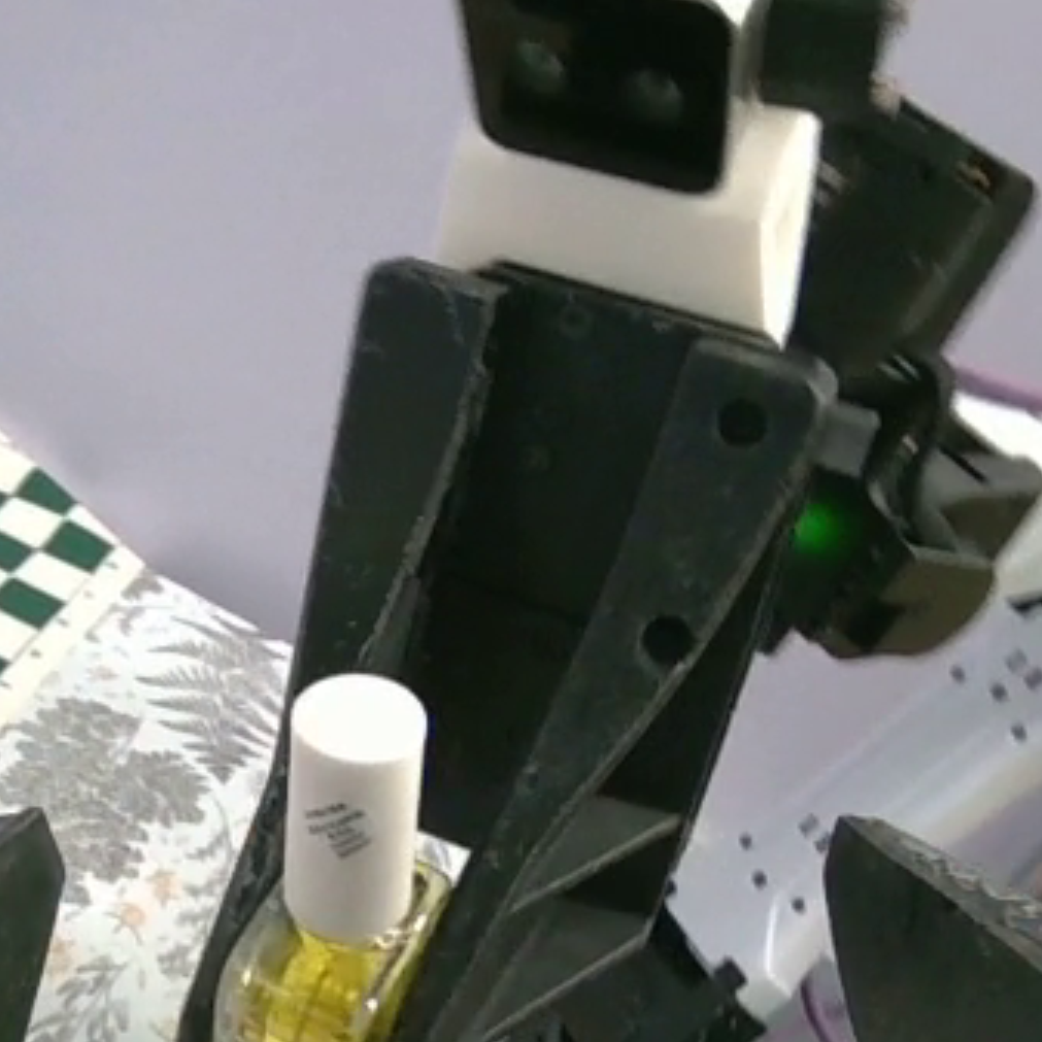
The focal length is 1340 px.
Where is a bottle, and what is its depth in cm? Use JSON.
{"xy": [320, 966], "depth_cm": 16.9}
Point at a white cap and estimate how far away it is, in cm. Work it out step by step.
Pixel: (357, 725)
Endpoints: (289, 806), (419, 810)
Apparent size = √((419 - 289)² + (810 - 806)²) = 130 px
True size ≈ 1.5 cm
Distance = focal length · true size / apparent size = 1340 · 1.5 / 130 = 15.5 cm
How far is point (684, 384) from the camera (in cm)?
19.1
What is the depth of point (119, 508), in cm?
89.6
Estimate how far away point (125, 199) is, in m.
0.800
